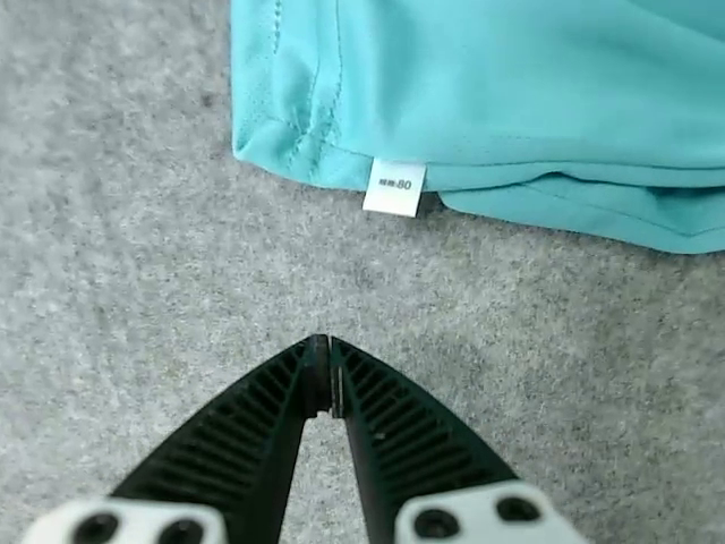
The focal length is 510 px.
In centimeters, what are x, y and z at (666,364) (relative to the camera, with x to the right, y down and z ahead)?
(10.9, 3.4, 17.8)

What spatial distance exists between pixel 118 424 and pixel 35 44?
129 mm

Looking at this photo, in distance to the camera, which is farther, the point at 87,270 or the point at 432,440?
the point at 87,270

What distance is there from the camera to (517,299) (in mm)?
172

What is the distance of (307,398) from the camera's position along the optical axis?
120mm

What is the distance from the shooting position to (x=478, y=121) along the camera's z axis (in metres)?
0.14

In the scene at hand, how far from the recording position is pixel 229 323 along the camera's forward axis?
0.18 metres

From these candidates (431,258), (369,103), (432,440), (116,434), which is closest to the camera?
(432,440)

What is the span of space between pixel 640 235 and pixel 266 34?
0.403 ft

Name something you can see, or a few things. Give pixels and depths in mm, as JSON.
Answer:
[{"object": "small white tag", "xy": [395, 188], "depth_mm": 138}]

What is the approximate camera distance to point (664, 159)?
0.467 ft

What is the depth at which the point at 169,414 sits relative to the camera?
0.19 metres

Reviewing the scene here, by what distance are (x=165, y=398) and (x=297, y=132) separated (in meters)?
0.11

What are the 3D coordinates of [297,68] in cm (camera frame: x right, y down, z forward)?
(-1.4, -5.4, 14.2)

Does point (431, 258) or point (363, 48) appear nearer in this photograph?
point (363, 48)

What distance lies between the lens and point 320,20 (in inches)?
5.57

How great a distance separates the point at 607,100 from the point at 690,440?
130 mm

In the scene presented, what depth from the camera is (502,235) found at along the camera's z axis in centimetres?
16.5
